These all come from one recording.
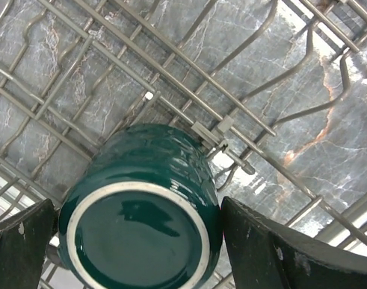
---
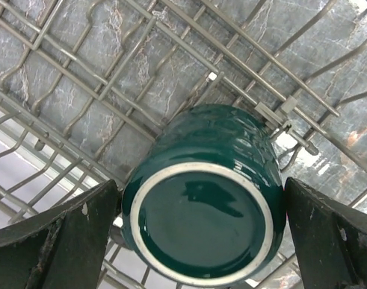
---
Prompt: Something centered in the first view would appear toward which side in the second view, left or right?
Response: right

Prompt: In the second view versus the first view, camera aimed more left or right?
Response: left

